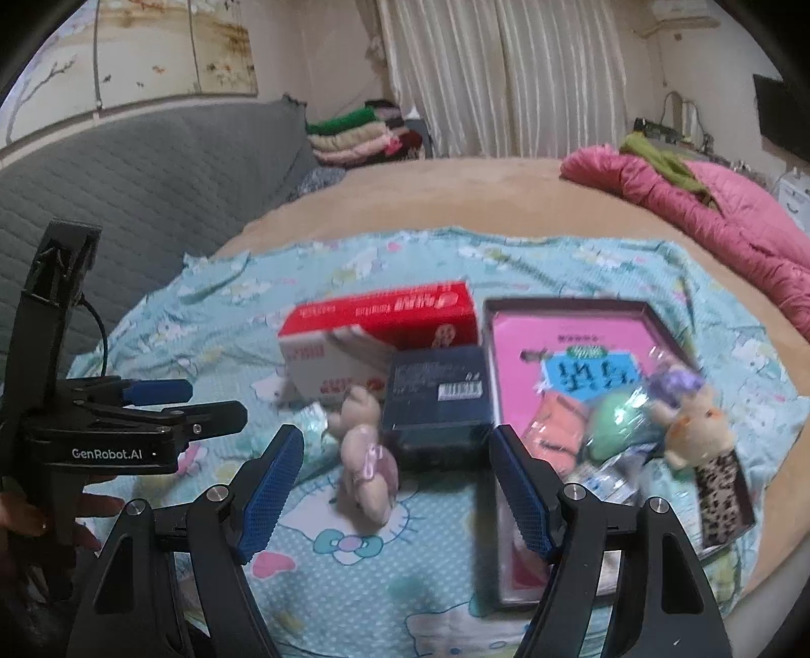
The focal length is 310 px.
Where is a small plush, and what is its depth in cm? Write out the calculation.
Location: (361, 407)
Edge pixels: (336, 438), (373, 395)
Size in pixels = sqrt((373 - 336)**2 + (438 - 395)**2) = 57 px
Actual size ~ 4.5 cm
Distance from the camera = focal length * actual size / size in pixels = 310 * 4.5 / 57 = 24.5 cm
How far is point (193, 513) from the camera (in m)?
0.061
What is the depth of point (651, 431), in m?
0.169
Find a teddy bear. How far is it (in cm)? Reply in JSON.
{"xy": [369, 478], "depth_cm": 19.0}
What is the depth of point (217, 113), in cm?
83.8
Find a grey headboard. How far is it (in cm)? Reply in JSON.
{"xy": [170, 183], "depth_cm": 64.7}
